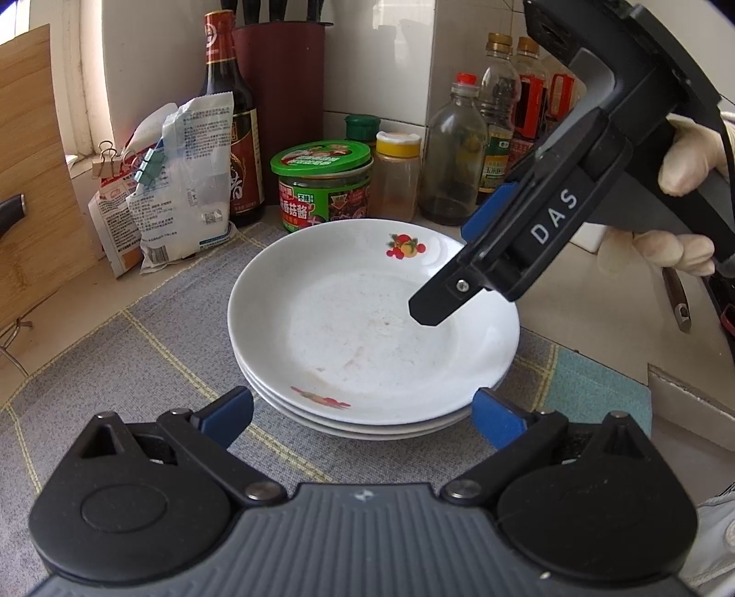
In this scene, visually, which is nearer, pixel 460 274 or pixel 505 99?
pixel 460 274

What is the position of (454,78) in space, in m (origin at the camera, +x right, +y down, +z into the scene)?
(0.110, -0.278, 0.338)

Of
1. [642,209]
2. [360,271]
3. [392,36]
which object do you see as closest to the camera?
[642,209]

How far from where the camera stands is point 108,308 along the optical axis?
25.5 cm

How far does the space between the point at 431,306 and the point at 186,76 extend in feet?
1.315

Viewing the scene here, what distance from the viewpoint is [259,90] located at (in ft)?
1.016

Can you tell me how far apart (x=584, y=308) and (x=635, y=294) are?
0.362 ft

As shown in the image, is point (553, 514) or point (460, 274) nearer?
point (553, 514)

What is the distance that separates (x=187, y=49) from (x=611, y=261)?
47.1cm

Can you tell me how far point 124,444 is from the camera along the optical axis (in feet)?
0.220

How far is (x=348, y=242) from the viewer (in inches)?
10.72

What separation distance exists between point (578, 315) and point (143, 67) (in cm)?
53.0

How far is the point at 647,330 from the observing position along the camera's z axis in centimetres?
26.5

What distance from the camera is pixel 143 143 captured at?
0.273m

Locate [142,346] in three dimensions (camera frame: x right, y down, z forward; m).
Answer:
(-0.172, 0.030, 0.226)

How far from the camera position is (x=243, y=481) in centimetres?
6.3

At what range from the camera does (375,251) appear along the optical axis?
0.274 metres

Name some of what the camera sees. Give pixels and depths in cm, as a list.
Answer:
- green-lidded jar [324,184]: 30.3 cm
- yellow-capped spice jar [398,177]: 34.6 cm
- grey checked cloth [152,331]: 23.9 cm
